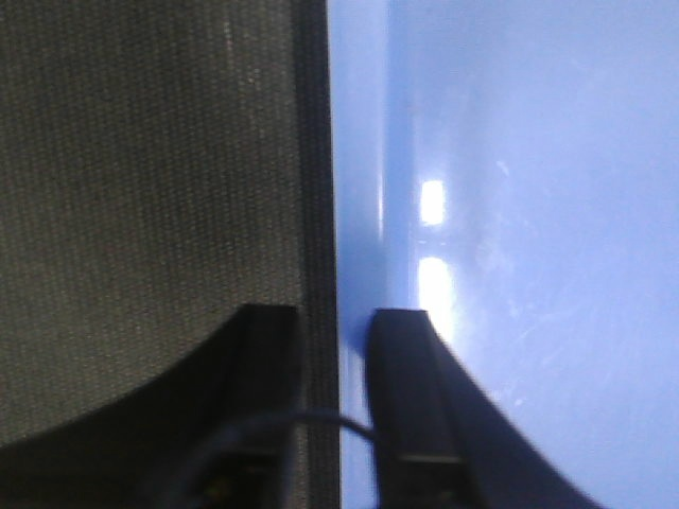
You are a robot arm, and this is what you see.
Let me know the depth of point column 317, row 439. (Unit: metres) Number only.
0.177

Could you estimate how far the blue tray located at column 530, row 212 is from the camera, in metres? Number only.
0.156

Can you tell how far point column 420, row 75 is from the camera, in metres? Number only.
0.147

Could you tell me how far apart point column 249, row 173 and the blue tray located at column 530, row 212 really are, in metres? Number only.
0.084

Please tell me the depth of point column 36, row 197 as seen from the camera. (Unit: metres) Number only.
0.155

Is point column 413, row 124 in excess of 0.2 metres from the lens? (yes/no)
no

